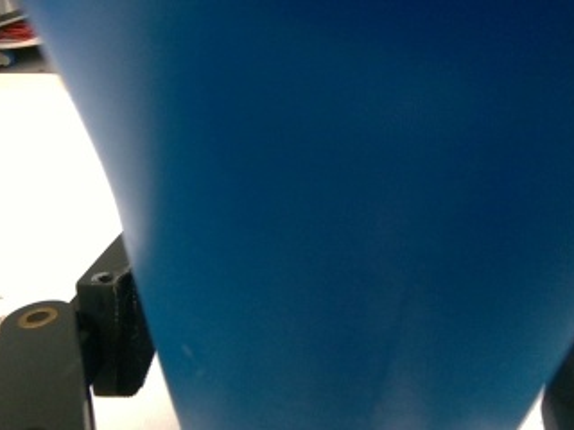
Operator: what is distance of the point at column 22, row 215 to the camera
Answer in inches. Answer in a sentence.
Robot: In camera coordinates, the point at column 22, row 215 has a depth of 9.0 inches.
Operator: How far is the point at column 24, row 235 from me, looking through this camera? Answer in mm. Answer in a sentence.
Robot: The z-distance from the camera to the point at column 24, row 235 is 216 millimetres.
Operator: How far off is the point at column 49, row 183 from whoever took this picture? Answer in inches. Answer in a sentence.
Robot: Measured from the camera, the point at column 49, row 183 is 10.0 inches away.
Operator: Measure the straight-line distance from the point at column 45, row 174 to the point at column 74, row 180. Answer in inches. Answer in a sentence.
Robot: The Euclidean distance from the point at column 45, row 174 to the point at column 74, row 180 measures 1.0 inches.
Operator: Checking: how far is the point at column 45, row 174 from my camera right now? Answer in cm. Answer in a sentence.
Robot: The camera is separated from the point at column 45, row 174 by 26.2 centimetres.
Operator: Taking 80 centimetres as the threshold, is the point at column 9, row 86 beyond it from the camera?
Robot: no
